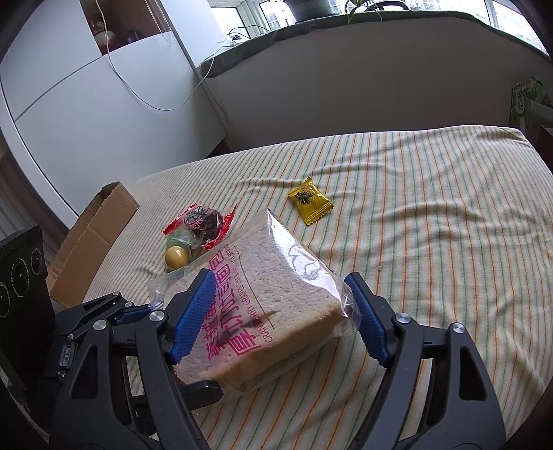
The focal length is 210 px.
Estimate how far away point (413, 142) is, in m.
0.192
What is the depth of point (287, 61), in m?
0.507
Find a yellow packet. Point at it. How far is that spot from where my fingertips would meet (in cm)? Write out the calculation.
Where the fingertips would meet: pixel (279, 277), depth ≈ 12.9 cm
Yellow packet: pixel (314, 205), depth ≈ 17.9 cm
Forward = object depth - fingertip depth = 17.9 - 12.9 = 5.0 cm
Right of the fingertips ≈ 3.0 cm
Down from the fingertips ≈ -4.8 cm
Total distance = √(forward² + right² + down²) = √(5.0² + 3.0² + (-4.8)²) = 7.6 cm
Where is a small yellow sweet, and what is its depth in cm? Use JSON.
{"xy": [177, 258], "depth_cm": 18.5}
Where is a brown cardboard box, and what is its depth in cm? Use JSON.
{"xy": [104, 217], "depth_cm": 27.4}
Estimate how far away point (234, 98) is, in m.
0.667
